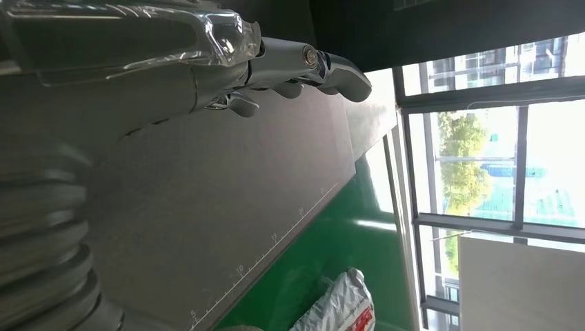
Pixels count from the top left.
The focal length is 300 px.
How far is pixel (137, 303) from me, looking through this camera (cm)? A rough figure will do.
Roughly 16 cm.
